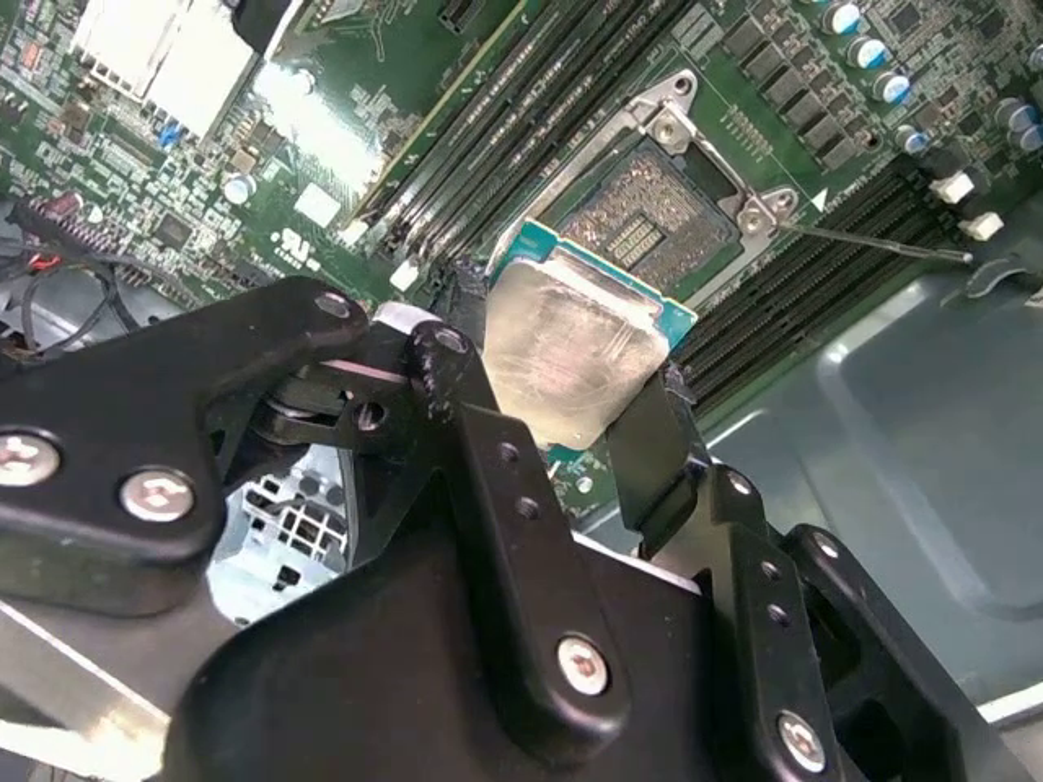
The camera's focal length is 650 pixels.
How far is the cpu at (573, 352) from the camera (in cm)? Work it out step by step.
Actual size ~ 4.1 cm
Opposite edges: (487, 298), (637, 392)
Size in the image = sqrt((637 - 487)**2 + (392 - 298)**2) = 177 px
Distance from the camera = focal length * actual size / size in the image = 650 * 4.1 / 177 = 15.1 cm
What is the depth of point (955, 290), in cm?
23.6
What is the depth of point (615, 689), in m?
0.06
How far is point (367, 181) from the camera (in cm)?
23.0
